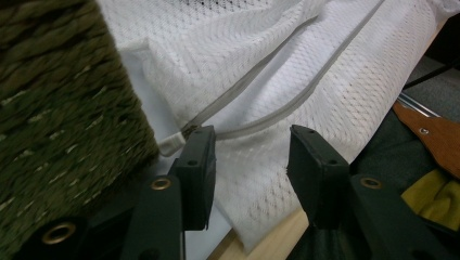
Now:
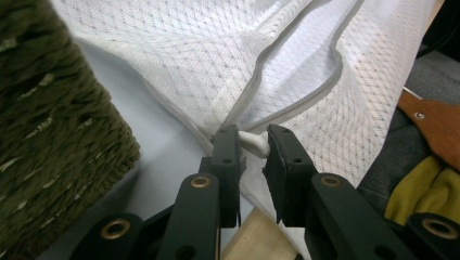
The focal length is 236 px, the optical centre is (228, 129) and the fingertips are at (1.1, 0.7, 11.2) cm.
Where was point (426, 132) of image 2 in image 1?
[431, 146]
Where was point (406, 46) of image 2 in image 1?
[397, 76]
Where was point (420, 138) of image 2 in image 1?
[425, 152]
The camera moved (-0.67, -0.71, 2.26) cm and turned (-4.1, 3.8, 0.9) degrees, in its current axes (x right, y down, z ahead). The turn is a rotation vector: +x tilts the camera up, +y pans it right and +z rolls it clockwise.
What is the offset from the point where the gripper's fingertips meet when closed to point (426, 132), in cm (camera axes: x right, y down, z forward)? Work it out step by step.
Match in image 1: (431, 146)
Lens distortion: small
Without the rotation = (431, 146) rotated by (4.1, -3.8, -0.9) degrees = (405, 126)
Shift in x = 405 - 426 = -21 px
Pixels from centre = 405 - 228 = 177 px
Depth = (focal length * move right - pixels from centre * move ahead) / shift = (236 * (-0.67) - 177 * 2.26) / (-21) = (-158.12 - 400.02) / (-21) = -558.14 / (-21) = 26.6 cm
Right of the camera ≈ 22.6 cm
Down from the camera ≈ 0.4 cm
From the fingertips = (right, down, depth) - fingertips = (22.6, 0.4, 26.6) - (1.1, 0.7, 11.2) = (21.5, -0.3, 15.4) cm
Between the fingers? no
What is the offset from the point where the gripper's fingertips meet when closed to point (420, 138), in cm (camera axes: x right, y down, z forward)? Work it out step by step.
Match in image 1: (425, 152)
Lens distortion: small
Without the rotation = (425, 152) rotated by (4.1, -3.8, -0.9) degrees = (399, 132)
Shift in x = 399 - 420 = -21 px
Pixels from centre = 399 - 228 = 171 px
Depth = (focal length * move right - pixels from centre * move ahead) / shift = (236 * (-0.67) - 171 * 2.26) / (-21) = (-158.12 - 386.46) / (-21) = -544.58 / (-21) = 25.9 cm
Right of the camera ≈ 21.3 cm
Down from the camera ≈ 1.0 cm
From the fingertips = (right, down, depth) - fingertips = (21.3, 1.0, 25.9) - (1.1, 0.7, 11.2) = (20.2, 0.3, 14.7) cm
Between the fingers? no
